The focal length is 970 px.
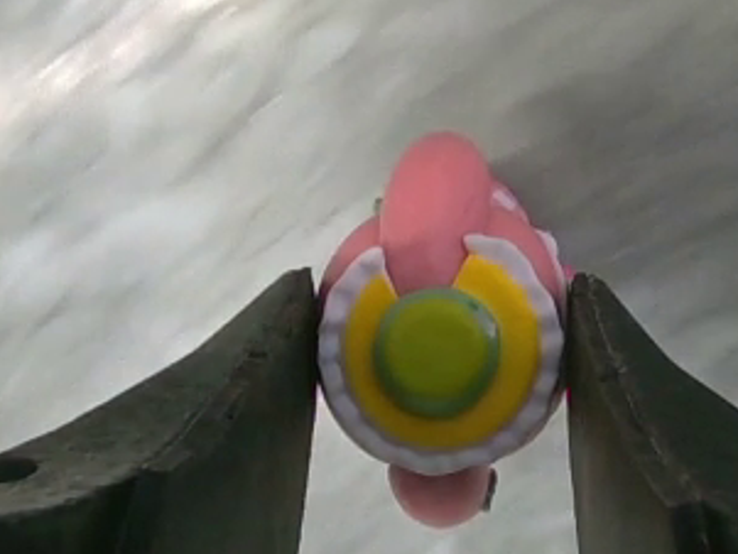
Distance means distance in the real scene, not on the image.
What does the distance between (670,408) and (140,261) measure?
13.2cm

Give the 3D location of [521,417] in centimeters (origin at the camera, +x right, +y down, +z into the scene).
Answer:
(1.4, 1.3, 9.1)

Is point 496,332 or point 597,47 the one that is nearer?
point 496,332

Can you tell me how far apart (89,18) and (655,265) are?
116 millimetres

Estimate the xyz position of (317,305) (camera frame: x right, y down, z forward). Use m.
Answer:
(-0.007, 0.004, 0.139)

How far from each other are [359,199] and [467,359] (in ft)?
0.213

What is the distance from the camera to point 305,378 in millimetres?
103

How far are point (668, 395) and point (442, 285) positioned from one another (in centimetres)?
4.2

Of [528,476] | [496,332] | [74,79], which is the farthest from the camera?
[74,79]

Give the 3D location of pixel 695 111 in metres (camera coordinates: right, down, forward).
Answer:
(0.058, -0.029, 0.165)

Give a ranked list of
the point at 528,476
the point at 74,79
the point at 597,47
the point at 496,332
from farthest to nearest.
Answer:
the point at 74,79, the point at 597,47, the point at 496,332, the point at 528,476

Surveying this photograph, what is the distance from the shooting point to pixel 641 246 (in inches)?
6.90

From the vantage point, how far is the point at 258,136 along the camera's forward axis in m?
0.185

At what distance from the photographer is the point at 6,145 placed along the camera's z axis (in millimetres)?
197

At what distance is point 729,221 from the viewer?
0.170 meters

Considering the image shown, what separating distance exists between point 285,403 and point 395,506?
0.114 meters

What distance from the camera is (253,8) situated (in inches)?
6.95

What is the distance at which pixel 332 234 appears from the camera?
0.617ft

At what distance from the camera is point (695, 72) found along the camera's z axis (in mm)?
163

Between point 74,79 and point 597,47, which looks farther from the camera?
point 74,79

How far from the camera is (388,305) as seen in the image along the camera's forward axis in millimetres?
128

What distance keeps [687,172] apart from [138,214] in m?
0.106
